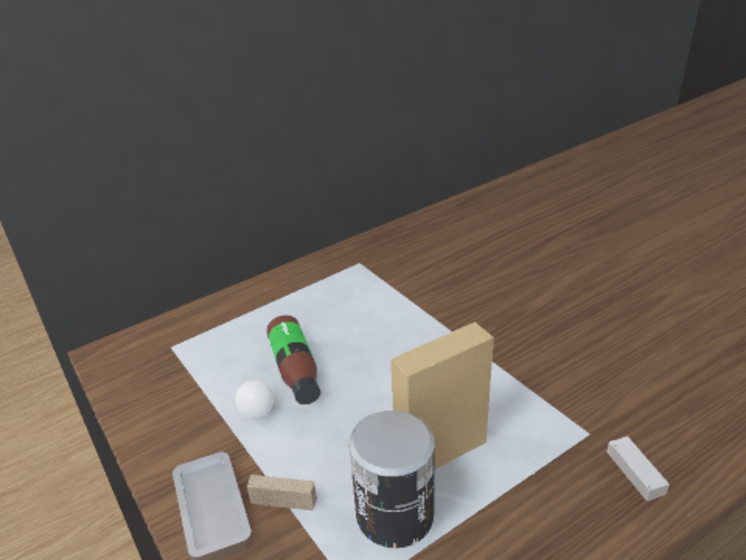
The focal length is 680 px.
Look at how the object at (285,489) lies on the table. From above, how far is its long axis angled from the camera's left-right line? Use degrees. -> Around 8°.
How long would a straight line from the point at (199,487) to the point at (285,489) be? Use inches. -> Around 3.8 inches.
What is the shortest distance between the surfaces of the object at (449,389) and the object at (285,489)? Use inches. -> Around 3.5 inches.
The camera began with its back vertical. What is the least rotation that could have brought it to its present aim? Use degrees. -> Around 35°.
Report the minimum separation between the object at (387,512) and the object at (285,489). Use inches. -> Around 1.6 inches.
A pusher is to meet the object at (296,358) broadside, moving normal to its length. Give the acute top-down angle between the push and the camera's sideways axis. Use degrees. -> Around 17°.
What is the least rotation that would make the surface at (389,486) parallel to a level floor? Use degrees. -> Around 90°.
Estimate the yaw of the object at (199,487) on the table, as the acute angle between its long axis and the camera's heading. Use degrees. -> Around 21°.
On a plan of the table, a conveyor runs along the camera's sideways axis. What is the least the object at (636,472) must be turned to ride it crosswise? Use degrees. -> Around 17°.
